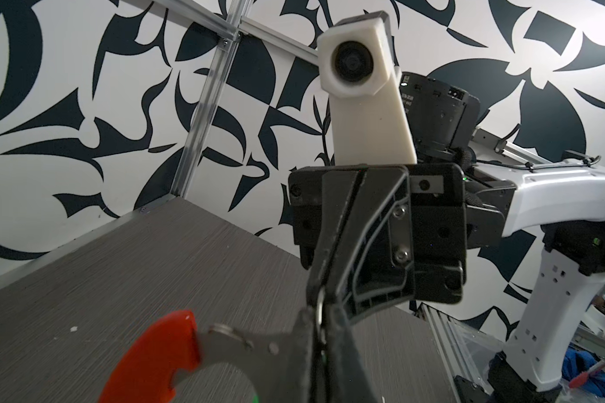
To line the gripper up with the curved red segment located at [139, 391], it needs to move 2.4 in left.
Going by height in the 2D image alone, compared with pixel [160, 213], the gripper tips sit lower.
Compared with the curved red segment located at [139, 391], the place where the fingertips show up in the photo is higher.
